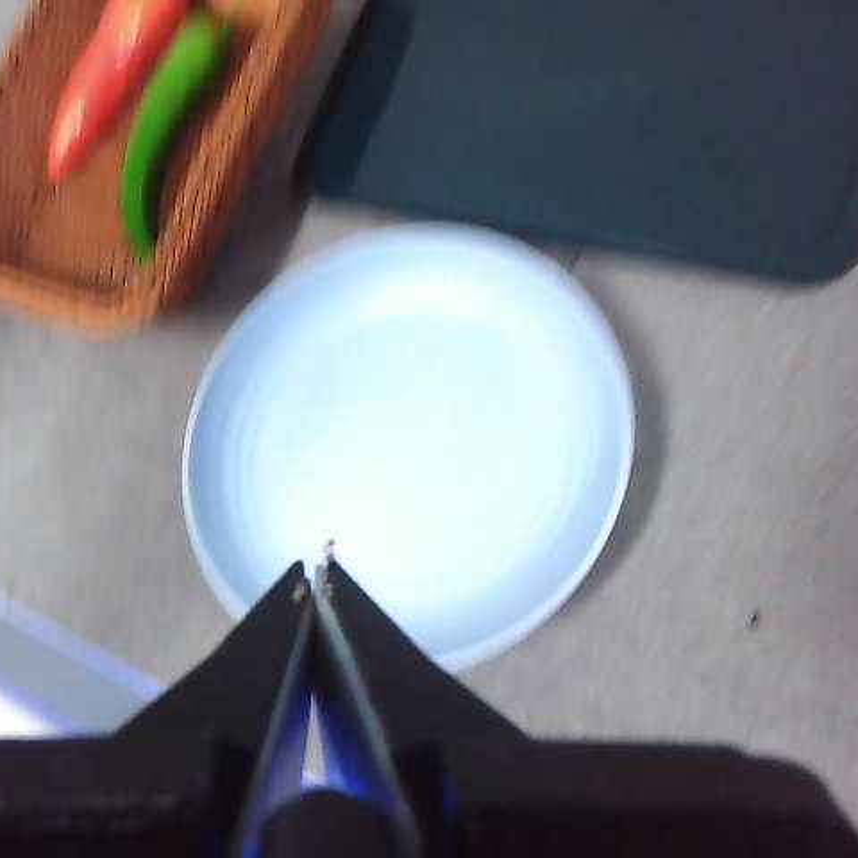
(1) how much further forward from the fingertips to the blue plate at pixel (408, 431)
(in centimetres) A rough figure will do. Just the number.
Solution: 24
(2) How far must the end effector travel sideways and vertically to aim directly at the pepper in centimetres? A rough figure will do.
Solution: 9 left and 7 up
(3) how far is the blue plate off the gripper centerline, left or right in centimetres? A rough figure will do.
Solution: 4 right
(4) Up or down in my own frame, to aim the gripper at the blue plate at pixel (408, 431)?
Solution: down
